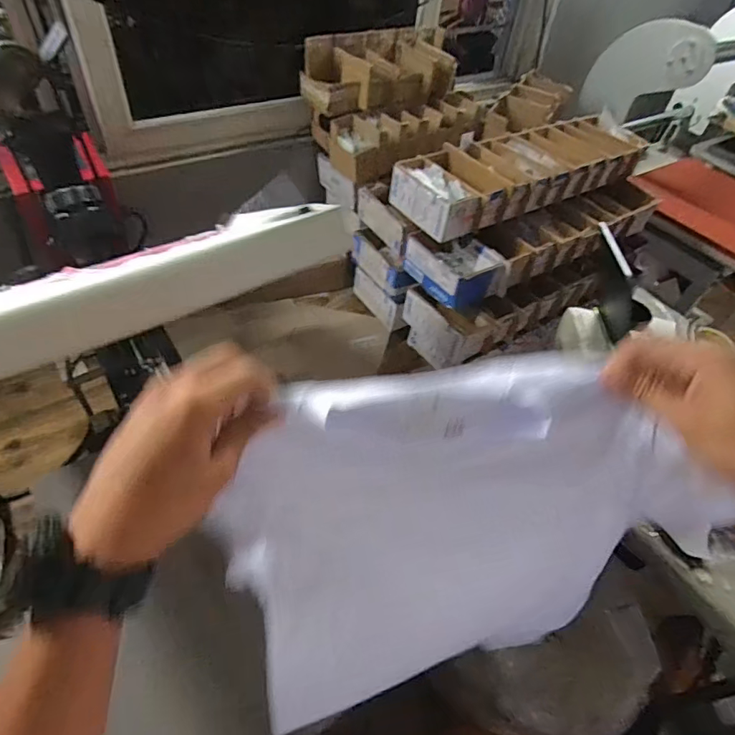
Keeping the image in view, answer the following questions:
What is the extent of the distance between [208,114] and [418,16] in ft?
1.72

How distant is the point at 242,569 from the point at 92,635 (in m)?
0.14

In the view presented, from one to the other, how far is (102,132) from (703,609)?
126.7cm

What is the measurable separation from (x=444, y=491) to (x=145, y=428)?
8.29 inches

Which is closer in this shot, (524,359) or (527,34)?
(524,359)

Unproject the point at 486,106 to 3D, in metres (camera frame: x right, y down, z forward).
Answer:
(0.270, -0.595, 1.085)

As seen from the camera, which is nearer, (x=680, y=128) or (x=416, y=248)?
(x=416, y=248)

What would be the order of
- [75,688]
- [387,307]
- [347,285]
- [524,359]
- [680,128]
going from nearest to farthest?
[75,688] → [524,359] → [387,307] → [347,285] → [680,128]

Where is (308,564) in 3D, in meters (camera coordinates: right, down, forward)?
(-0.044, 0.145, 0.352)

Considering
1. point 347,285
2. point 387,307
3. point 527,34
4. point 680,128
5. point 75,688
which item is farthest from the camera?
point 680,128

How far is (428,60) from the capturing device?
1.00m

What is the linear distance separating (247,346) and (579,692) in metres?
0.95

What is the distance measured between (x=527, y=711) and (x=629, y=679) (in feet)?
0.68

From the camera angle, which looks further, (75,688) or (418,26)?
(418,26)

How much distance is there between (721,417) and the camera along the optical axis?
0.28 metres

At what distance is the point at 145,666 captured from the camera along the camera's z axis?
0.50 m

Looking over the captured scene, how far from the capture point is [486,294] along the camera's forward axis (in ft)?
2.85

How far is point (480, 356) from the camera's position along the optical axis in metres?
0.89

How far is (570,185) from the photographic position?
3.206 feet

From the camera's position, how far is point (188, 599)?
21.16 inches

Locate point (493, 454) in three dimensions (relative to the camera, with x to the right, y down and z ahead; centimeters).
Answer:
(8.9, 6.2, 33.9)

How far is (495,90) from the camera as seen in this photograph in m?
1.24

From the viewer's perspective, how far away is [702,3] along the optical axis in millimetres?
1611
